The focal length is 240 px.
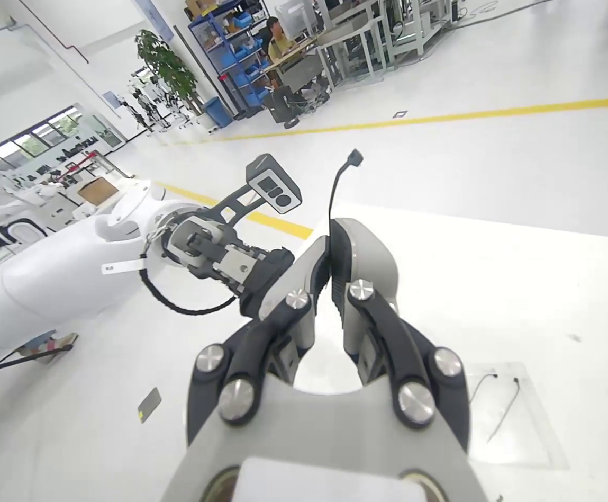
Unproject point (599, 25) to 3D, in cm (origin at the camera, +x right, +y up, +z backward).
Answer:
(257.5, 196.4, -159.6)

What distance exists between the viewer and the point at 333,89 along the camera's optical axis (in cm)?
365.9

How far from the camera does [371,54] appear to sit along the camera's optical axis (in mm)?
3145

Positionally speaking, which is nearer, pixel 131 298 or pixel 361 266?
pixel 361 266

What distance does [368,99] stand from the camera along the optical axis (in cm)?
282.1

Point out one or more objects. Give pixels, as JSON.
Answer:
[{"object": "zip tie", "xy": [333, 195]}]

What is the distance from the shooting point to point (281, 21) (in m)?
3.202

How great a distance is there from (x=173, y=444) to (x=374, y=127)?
9.238 ft

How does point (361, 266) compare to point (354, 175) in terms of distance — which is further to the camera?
point (354, 175)

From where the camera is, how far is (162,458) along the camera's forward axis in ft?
4.280

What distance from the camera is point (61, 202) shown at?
2.724m

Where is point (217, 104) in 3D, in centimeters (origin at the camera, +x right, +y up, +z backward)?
(-179.8, 313.3, -498.3)

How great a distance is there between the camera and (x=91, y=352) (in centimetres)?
211.4

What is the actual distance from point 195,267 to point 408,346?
0.245 m

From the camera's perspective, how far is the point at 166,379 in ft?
5.201

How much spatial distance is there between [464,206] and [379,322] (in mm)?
1535

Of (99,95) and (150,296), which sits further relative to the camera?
(99,95)

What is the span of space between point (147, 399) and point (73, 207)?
226.5cm
